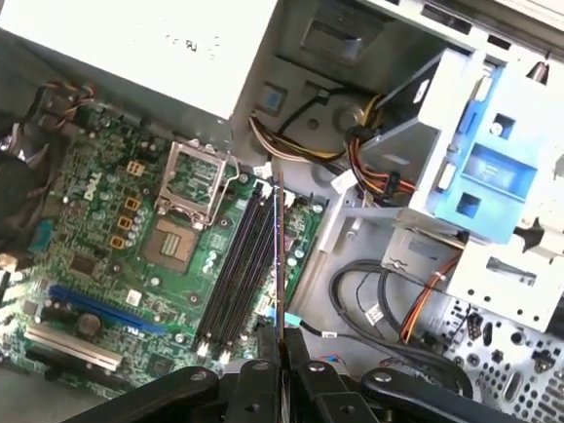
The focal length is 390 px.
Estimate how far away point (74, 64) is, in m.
0.22
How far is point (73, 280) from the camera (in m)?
0.35
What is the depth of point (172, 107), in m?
0.23
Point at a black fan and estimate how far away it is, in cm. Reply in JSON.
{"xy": [15, 163], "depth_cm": 24.1}
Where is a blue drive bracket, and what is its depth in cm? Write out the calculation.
Location: (502, 134)
Endpoints: (465, 229), (528, 78)
Size in pixels = √((528 - 465)² + (229 - 78)²) = 164 px
Physical size ≈ 8.2 cm
Depth = focal length × physical size / size in pixels = 390 × 8.2 / 164 = 19.5 cm
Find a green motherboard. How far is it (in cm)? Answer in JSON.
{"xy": [106, 246], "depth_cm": 34.7}
